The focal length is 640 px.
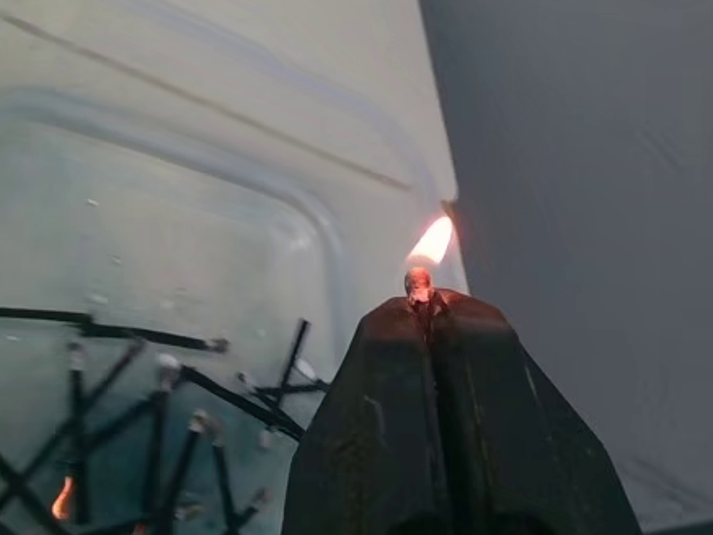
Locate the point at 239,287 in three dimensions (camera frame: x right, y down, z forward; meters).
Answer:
(-0.037, 0.006, 0.202)

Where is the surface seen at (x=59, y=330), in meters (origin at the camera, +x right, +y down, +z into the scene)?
(-0.073, 0.015, 0.158)

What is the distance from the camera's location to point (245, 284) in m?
0.205

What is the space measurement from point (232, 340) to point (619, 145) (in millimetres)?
246

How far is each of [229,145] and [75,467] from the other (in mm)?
119

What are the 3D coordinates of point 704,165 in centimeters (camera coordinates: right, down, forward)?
(17.1, -5.0, 30.7)

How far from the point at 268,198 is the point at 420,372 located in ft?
0.544

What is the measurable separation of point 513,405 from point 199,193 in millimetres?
162

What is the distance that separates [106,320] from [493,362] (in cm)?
12.3

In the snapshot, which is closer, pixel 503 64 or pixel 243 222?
pixel 243 222

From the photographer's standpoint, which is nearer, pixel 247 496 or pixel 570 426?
pixel 570 426

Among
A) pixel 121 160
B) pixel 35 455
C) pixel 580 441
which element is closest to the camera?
pixel 580 441

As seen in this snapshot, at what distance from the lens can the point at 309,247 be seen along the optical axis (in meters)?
0.231

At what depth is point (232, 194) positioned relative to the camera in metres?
0.220

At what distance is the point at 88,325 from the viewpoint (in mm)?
163

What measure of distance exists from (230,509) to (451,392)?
11.1 cm

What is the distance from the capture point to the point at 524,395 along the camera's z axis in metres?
0.071

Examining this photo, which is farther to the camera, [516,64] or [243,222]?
[516,64]

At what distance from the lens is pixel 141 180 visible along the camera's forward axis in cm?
19.6

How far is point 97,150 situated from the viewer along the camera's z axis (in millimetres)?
189

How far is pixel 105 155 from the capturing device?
19.0cm

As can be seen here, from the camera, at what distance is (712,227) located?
30.2cm

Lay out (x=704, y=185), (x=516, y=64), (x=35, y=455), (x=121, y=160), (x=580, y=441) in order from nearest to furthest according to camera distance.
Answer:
(x=580, y=441) → (x=35, y=455) → (x=121, y=160) → (x=704, y=185) → (x=516, y=64)
